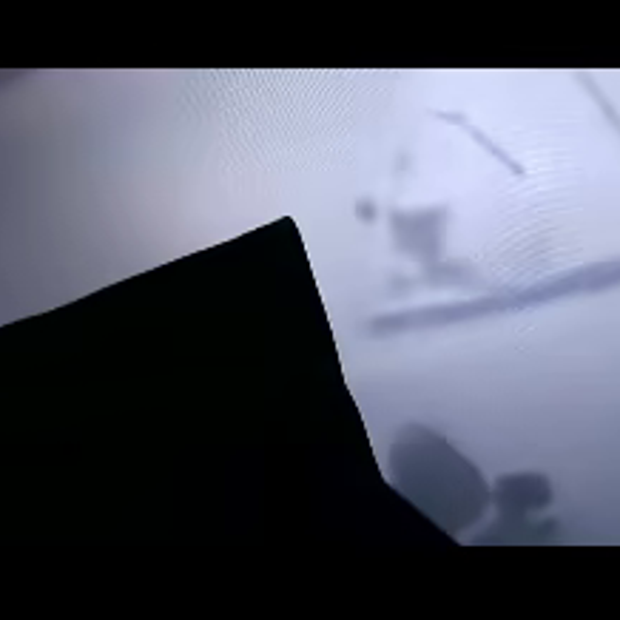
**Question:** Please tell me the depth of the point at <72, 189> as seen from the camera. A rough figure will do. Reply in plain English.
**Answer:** Seen from the camera, the point at <72, 189> lies at a depth of 28cm.

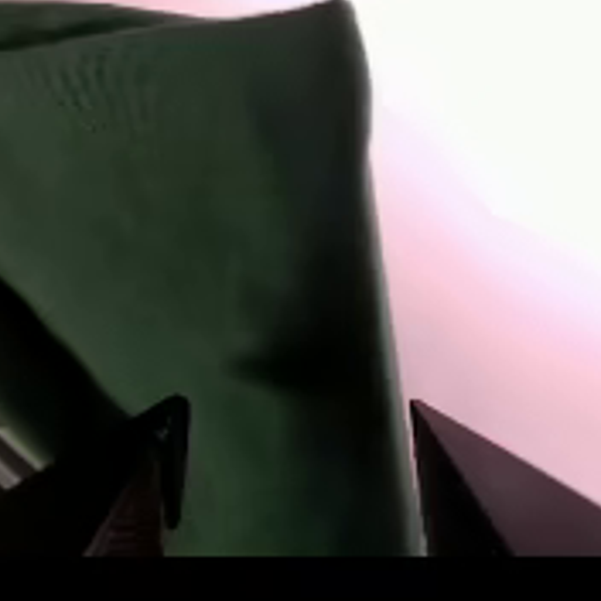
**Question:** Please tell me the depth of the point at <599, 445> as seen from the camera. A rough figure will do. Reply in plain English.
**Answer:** Seen from the camera, the point at <599, 445> lies at a depth of 15cm.

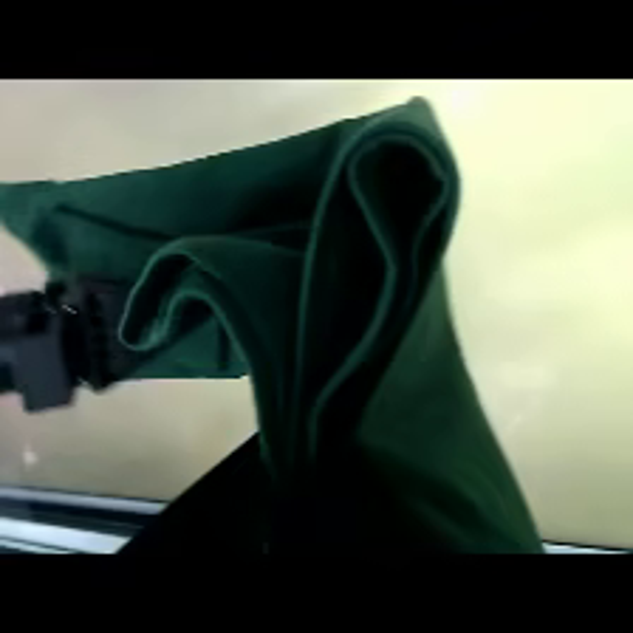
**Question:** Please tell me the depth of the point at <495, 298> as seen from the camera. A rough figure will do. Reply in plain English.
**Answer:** Seen from the camera, the point at <495, 298> lies at a depth of 39cm.

